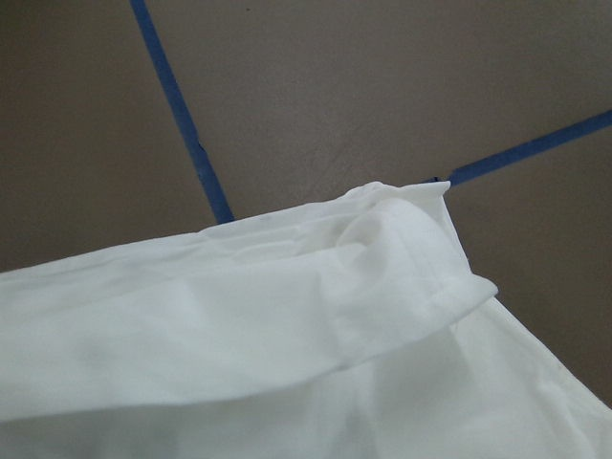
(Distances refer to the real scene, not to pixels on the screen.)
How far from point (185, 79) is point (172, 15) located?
0.209 ft

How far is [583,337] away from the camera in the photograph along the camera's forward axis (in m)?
0.225

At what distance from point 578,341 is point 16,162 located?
331 millimetres

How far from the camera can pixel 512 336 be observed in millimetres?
219

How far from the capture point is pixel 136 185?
260mm

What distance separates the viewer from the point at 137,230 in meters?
0.247

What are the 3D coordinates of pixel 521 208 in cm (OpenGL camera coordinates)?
(12.4, 1.1, -25.6)

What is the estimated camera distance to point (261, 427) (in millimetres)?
200

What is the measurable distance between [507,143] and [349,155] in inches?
3.90

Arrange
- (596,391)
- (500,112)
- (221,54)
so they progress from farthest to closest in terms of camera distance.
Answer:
(221,54)
(500,112)
(596,391)

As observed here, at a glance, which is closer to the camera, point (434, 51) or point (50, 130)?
point (50, 130)

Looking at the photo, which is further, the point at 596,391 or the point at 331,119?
the point at 331,119

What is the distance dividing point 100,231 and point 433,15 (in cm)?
27.2

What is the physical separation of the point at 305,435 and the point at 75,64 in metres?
0.278

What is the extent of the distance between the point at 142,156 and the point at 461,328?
0.207m

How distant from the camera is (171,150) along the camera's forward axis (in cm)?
27.1

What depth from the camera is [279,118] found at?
0.282 m

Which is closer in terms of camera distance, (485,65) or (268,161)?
(268,161)

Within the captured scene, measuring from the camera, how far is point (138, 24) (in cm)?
31.9

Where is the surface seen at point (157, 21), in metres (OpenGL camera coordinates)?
(-0.108, 0.150, -0.320)

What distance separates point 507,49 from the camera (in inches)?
12.24

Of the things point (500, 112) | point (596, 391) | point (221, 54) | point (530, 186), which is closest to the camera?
point (596, 391)

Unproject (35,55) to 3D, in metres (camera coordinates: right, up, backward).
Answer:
(-0.187, 0.119, -0.304)
